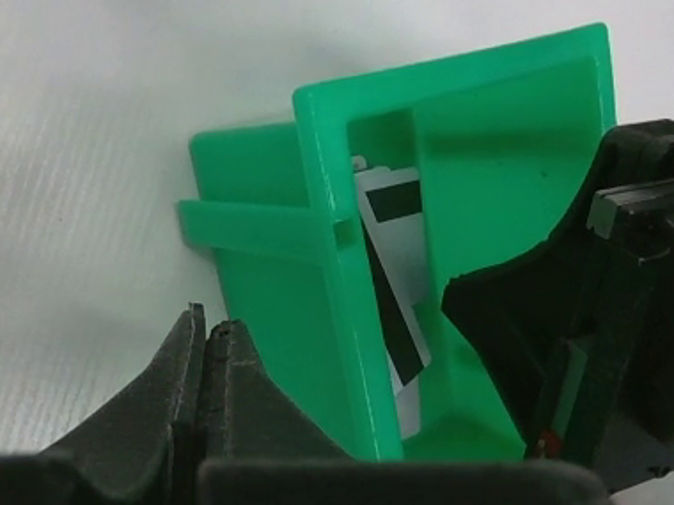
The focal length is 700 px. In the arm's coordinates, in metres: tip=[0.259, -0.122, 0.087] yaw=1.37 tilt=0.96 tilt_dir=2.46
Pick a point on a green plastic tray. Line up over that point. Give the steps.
Green plastic tray: at (499, 128)
Spot straight below the gripper: (91, 296)
Gap right in the image: about 0.128 m
Gap up in the image: about 0.054 m
Image right, in the arm's axes = (cos(yaw), sin(yaw)) = (cos(1.37), sin(1.37)) = (0.199, 0.980)
Image up, in the arm's axes = (-sin(yaw), cos(yaw)) = (-0.980, 0.199)
Move = gap right * image right + gap up * image up = 0.128 * (0.199, 0.980) + 0.054 * (-0.980, 0.199) = (-0.027, 0.136) m
Target = tip + move = (0.259, -0.122) + (-0.027, 0.136) = (0.232, 0.014) m
Length of the move = sqrt((-0.027)^2 + 0.136^2) = 0.139 m
Lined up to begin with (within 0.02 m)? 0.139 >= 0.02, so no
